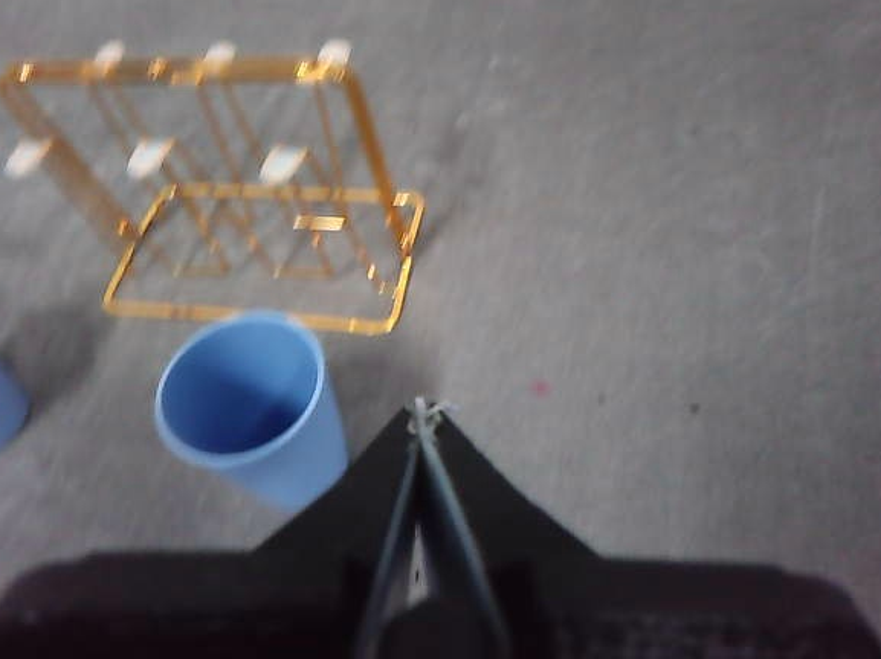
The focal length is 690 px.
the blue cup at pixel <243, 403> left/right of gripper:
Left.
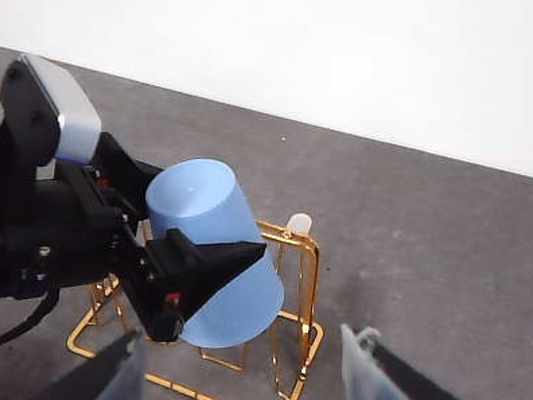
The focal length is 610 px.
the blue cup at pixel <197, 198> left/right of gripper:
Left.
